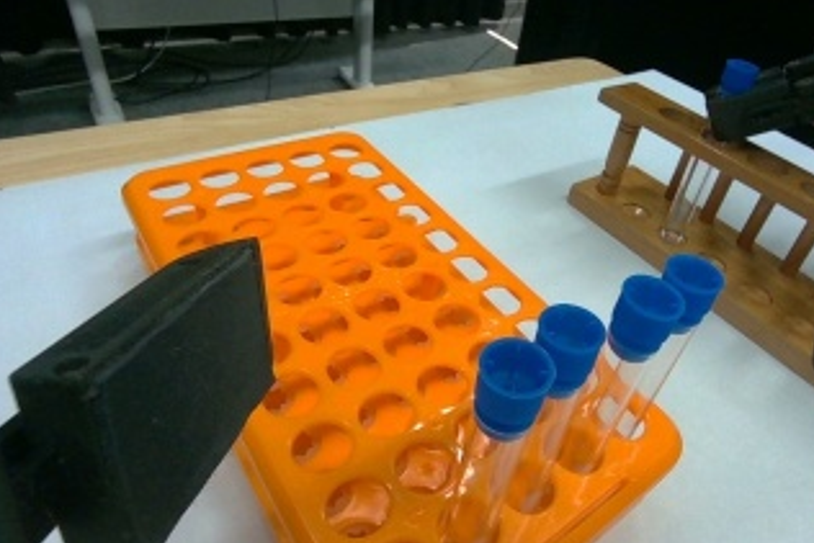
How long would the blue cap located at (513, 384) be if I held it up to a ruler in inches? Return JSON.
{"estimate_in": 0.8}
What's the actual width across the blue cap located at (513, 384) in inches? Return JSON.
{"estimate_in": 0.5}
How far from the blue cap located at (513, 384) is the test tube located at (647, 312) in inches? Return JSON.
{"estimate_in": 1.5}
Along the viewing direction, how far away is the orange plastic rack in inches? Return JSON.
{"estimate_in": 9.0}
